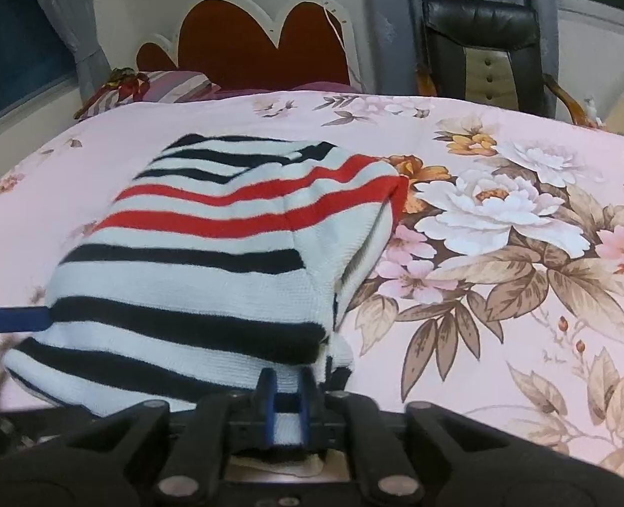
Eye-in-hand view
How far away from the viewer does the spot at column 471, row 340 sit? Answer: 0.7 ft
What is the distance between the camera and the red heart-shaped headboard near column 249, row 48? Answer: 5.6 ft
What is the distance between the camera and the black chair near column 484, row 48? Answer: 3.7 ft
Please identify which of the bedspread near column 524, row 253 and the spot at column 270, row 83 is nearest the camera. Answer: The bedspread near column 524, row 253
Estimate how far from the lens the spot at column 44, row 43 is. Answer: 4.9 ft
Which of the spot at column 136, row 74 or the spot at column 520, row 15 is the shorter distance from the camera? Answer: The spot at column 520, row 15
